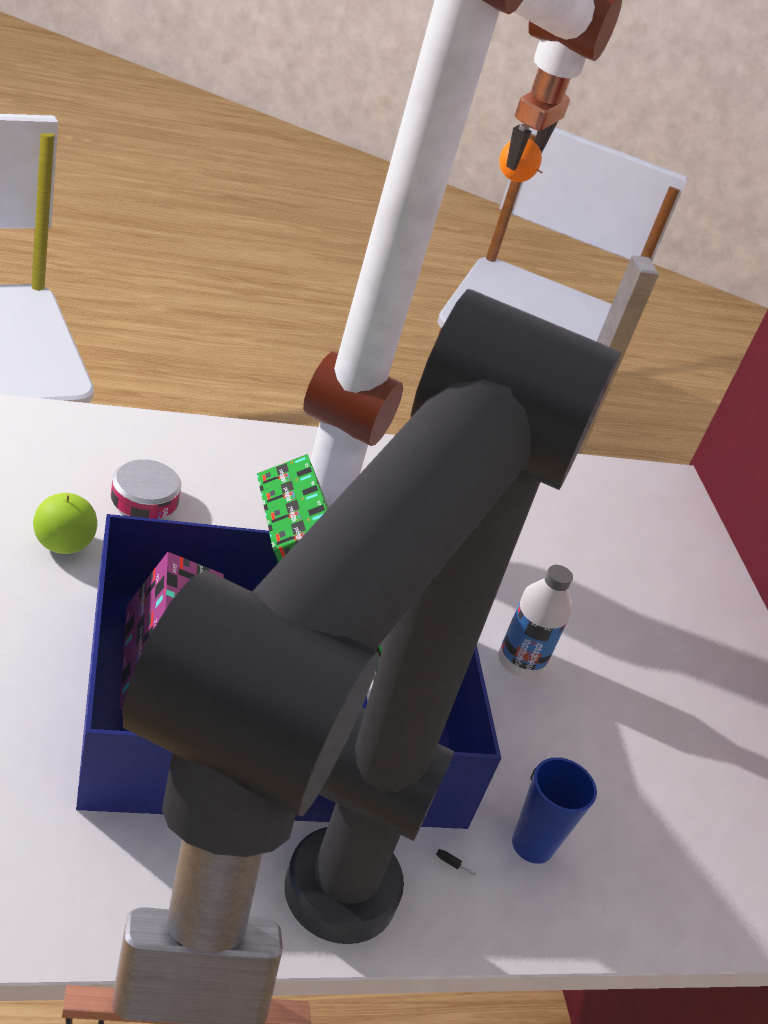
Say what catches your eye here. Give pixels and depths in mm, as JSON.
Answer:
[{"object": "plug", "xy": [453, 861], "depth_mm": 1229}, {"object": "cup", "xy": [547, 818], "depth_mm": 1204}]

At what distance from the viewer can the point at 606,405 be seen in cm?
374.0

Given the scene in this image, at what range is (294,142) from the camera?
15.237 feet

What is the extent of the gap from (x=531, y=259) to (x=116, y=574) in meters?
3.248

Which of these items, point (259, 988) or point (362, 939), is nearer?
point (259, 988)

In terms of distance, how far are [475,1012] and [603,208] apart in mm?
1952

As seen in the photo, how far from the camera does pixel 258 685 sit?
1.767ft

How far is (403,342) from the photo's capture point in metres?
3.740

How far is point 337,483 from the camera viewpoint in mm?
1534

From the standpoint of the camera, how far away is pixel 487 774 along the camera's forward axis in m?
1.215

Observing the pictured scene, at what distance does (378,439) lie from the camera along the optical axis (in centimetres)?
150.0

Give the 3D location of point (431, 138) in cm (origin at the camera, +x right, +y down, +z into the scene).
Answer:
(4.9, -38.6, 125.9)

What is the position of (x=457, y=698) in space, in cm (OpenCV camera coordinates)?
(8.1, 20.6, 134.3)

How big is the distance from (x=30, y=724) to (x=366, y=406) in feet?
1.711

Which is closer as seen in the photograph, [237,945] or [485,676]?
[237,945]

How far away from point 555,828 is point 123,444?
0.769m

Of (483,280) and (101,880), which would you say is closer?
(101,880)

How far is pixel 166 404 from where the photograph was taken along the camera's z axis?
322.6 centimetres
